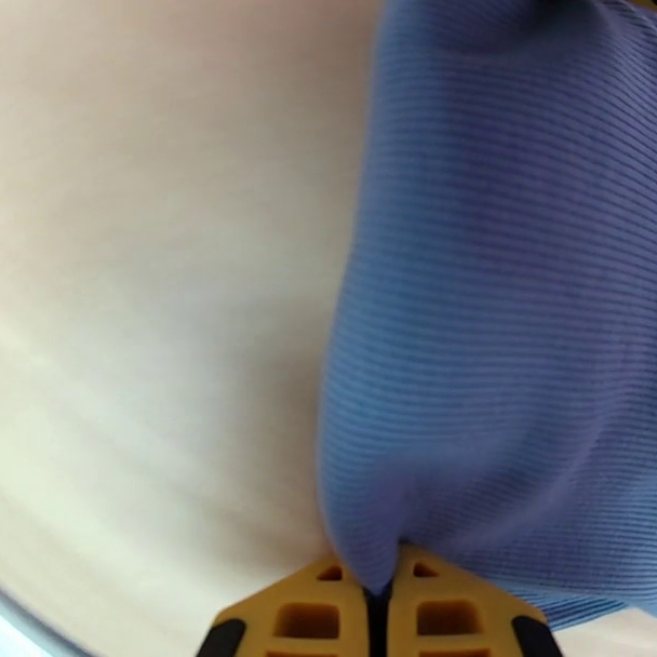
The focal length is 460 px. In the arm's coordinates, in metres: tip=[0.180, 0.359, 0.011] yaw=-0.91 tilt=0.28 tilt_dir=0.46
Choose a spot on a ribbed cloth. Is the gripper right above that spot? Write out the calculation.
Ribbed cloth: at (557, 404)
Going straight down, the gripper lands at: (381, 550)
Gap right in the picture ≈ 0.030 m
Gap up in the picture ≈ 0.039 m
Picture right, in the arm's axes = (cos(yaw), sin(yaw)) = (cos(-0.91), sin(-0.91)) = (0.614, -0.790)
Picture up, in the arm's axes = (-sin(yaw), cos(yaw)) = (0.790, 0.614)
Move = gap right × picture right + gap up × picture up = 0.030 × (0.614, -0.790) + 0.039 × (0.790, 0.614) = (0.049, 0.000) m
Goal = tip + move = (0.180, 0.359) + (0.049, 0.000) = (0.229, 0.359) m
Length of the move = √(0.049² + 0.000²) = 0.049 m
Lined up (within 0.02 m)? 0.049 ≥ 0.02, so no
